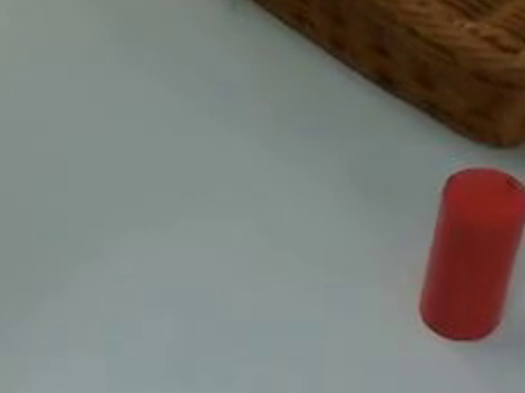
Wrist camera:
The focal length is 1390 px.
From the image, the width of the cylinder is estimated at 0.03 meters.
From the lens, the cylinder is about 0.46 meters away.
